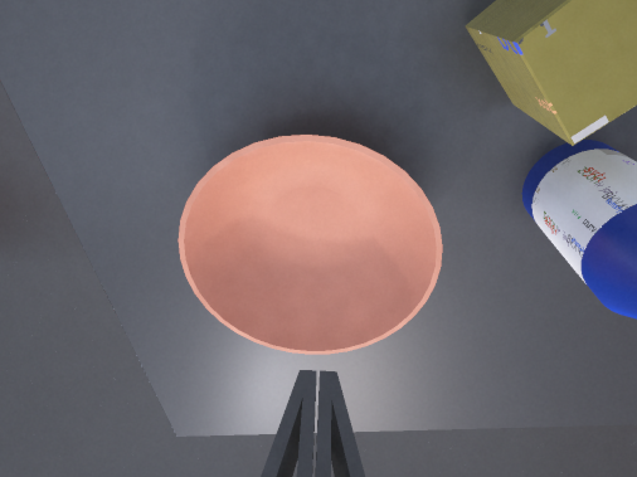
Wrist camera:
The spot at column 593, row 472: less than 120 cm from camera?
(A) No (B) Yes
A

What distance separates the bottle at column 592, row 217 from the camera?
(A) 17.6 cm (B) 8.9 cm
A

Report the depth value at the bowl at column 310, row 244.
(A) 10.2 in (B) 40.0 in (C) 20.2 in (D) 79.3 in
A

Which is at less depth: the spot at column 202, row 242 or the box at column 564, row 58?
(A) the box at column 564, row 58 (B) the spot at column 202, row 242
A

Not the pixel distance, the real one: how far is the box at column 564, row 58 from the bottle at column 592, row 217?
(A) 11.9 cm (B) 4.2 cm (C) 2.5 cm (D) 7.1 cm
D

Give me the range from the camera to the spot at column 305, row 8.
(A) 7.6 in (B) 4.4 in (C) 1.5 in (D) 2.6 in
A

